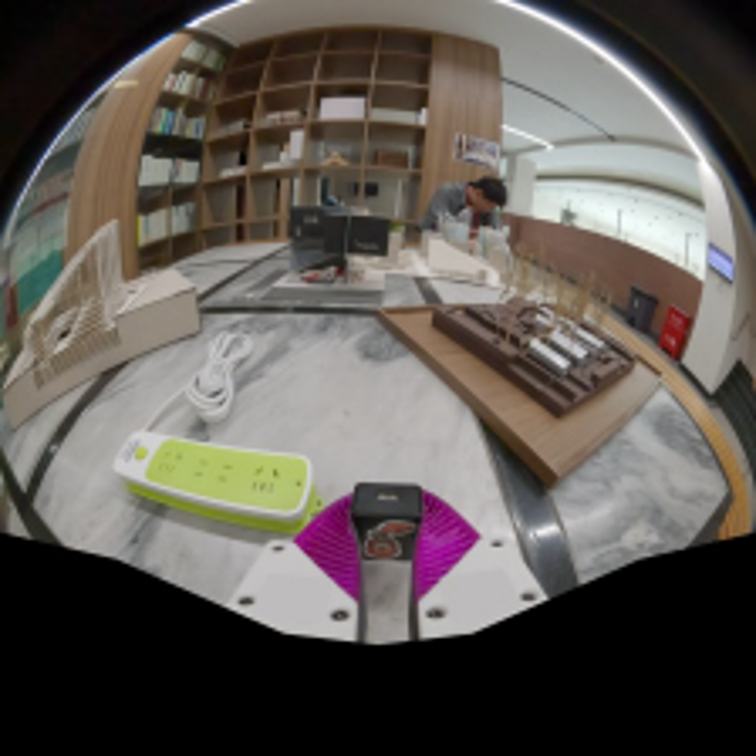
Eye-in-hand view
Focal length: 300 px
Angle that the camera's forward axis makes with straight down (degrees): 57
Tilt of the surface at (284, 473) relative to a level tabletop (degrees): 1
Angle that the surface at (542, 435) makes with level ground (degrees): 1
